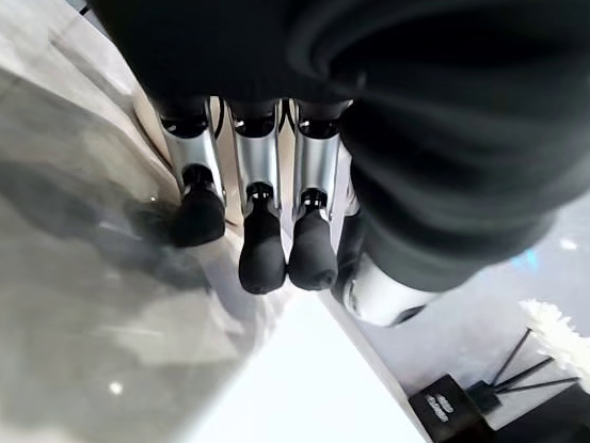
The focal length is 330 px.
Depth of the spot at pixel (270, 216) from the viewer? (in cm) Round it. Approximately 13 centimetres.
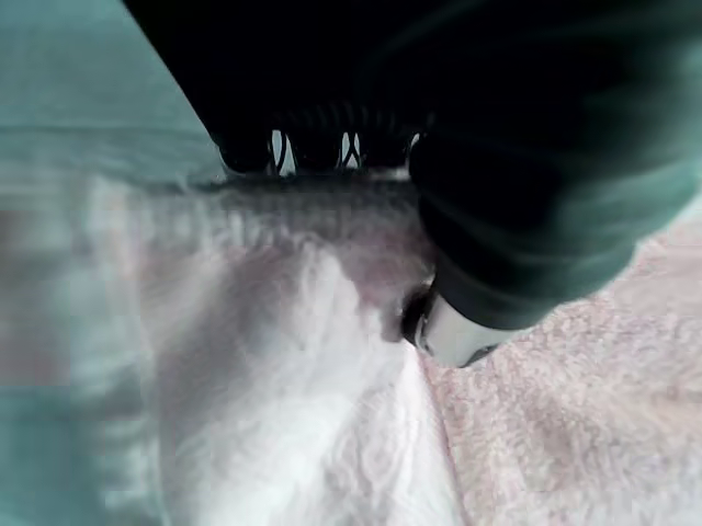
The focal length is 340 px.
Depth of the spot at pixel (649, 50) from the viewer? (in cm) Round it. Approximately 4 centimetres.
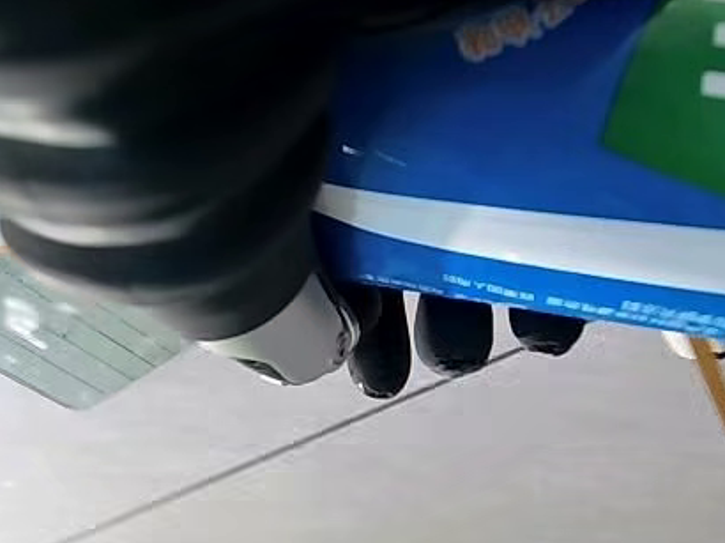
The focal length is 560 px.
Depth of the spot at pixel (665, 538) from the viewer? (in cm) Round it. Approximately 80 centimetres.
